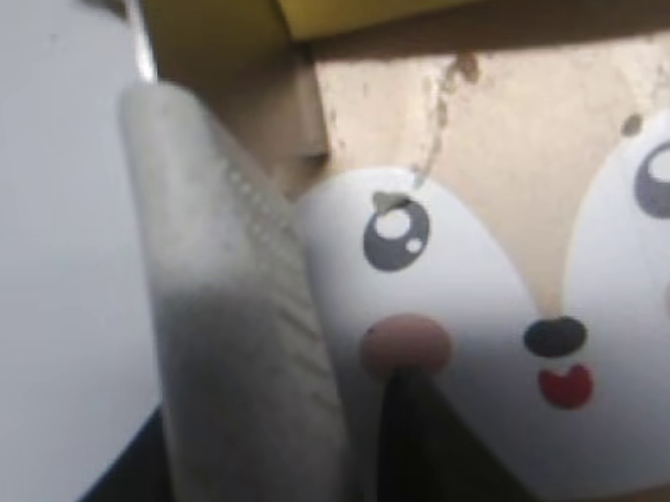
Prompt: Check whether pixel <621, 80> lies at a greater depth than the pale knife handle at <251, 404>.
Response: yes

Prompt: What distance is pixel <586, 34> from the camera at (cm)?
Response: 11.5 cm

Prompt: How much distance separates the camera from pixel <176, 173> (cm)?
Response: 8.2 cm

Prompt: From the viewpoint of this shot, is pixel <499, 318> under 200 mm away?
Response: yes

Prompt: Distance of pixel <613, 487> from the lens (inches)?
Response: 4.7 in

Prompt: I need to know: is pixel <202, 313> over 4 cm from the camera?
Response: yes

